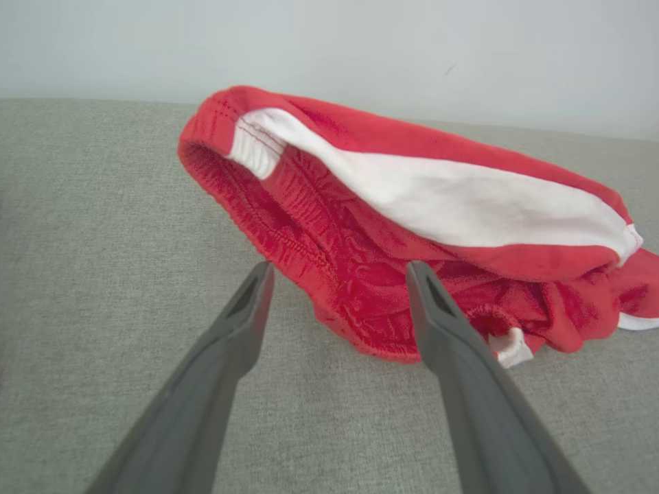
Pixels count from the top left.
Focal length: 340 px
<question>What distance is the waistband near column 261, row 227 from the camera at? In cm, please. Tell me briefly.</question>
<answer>The waistband near column 261, row 227 sits about 13.1 centimetres away.</answer>
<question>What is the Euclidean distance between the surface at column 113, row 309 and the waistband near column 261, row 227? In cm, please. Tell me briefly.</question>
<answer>I'd say 10.2 centimetres.</answer>
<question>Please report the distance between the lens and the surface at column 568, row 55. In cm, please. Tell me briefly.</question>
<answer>42.8 centimetres.</answer>
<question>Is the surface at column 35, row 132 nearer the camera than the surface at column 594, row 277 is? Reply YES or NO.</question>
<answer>NO</answer>
